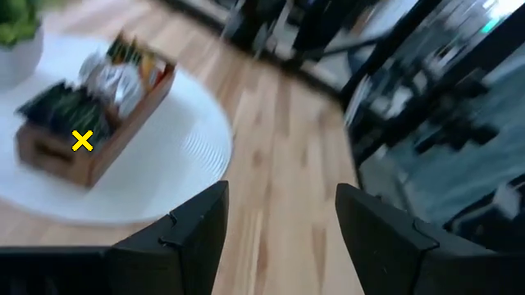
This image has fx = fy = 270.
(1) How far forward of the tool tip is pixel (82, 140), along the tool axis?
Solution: 7.2 in
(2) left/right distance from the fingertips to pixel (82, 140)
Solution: left by 8.5 in
